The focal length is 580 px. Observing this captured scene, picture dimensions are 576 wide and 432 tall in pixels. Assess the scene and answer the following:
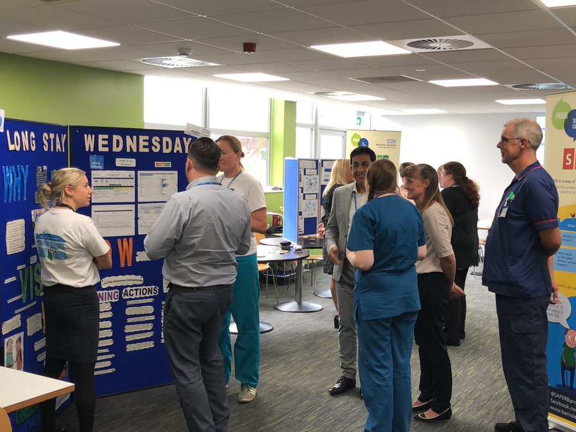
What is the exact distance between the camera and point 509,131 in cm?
300

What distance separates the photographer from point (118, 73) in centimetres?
692

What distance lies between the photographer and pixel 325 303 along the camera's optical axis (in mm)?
6899

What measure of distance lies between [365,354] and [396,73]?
4.44 metres

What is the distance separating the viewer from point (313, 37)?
15.4 ft

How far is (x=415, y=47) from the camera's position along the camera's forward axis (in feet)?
16.5

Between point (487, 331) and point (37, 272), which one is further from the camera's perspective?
point (487, 331)

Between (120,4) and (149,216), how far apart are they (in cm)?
139

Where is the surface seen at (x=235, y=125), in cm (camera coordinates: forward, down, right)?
(950, -147, -86)

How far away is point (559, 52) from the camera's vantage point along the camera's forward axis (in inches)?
200

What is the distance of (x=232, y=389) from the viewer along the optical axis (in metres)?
4.13

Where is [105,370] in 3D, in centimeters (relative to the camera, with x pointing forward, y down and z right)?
(394, 104, -123)

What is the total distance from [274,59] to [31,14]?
7.92 ft

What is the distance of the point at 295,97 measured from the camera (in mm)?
9359

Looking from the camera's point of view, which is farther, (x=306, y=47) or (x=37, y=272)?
(x=306, y=47)

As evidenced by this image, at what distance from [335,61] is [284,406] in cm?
348

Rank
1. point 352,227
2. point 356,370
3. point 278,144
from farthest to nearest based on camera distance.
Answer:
point 278,144, point 356,370, point 352,227

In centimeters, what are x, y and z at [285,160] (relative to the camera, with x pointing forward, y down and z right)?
(818, -77, -4)

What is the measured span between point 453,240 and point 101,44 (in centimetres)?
353

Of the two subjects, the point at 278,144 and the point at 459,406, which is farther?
the point at 278,144

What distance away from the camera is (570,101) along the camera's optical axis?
341cm

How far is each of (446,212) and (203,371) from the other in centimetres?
165

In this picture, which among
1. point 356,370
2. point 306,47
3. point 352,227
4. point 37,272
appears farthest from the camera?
point 306,47
